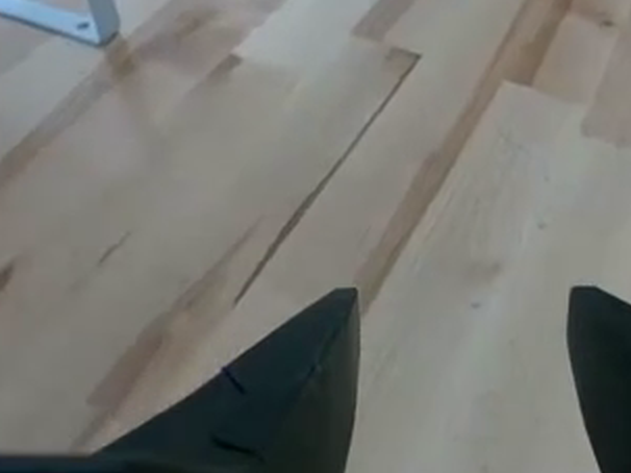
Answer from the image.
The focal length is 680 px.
Question: Let me know the depth of the surface at column 409, row 257. Use centimeters.
Answer: 25.7

Question: Work out how far the surface at column 240, row 28 is from the camera's viewpoint. Use centimeters.
Answer: 35.7

Question: The surface at column 592, row 67 and the surface at column 446, row 374: which of them is farther from the lens?
Answer: surface at column 592, row 67

Question: Give me the depth of the surface at column 150, row 428. Use centimeters.
Answer: 6.6

Question: Camera-to-surface at column 82, row 69 range? Use centimeters.
Answer: 34.1

Question: What's the range from the camera to the surface at column 286, row 109? Use centimeters.
Answer: 31.5

